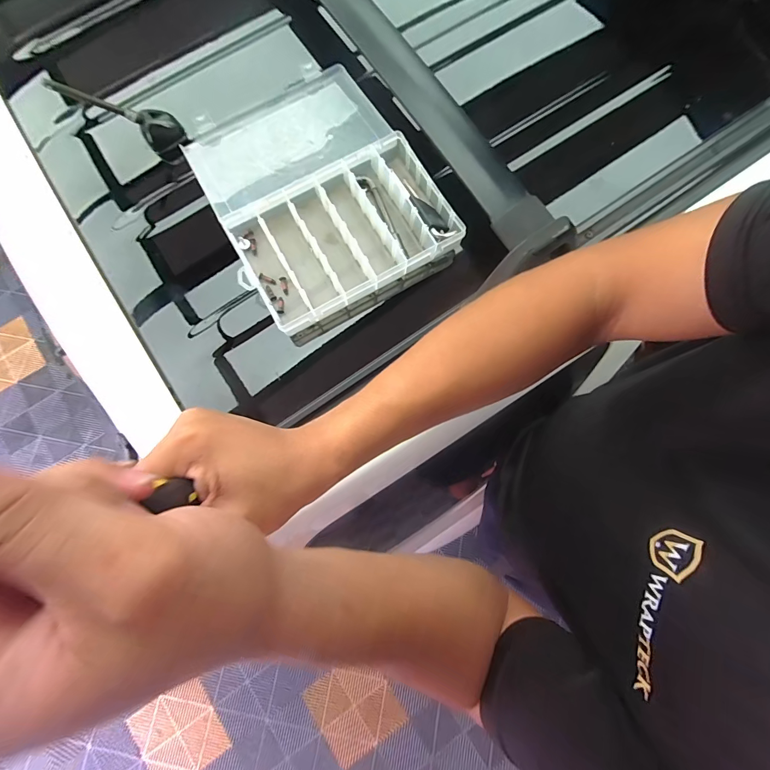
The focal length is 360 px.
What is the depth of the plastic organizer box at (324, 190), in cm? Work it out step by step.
Edges: (278, 98), (387, 300)
Physical size ≈ 33.6 cm
Apparent size = √((387 - 278)² + (300 - 98)²) = 230 px
Depth = focal length · physical size / apparent size = 360 · 33.6 / 230 = 52.6 cm
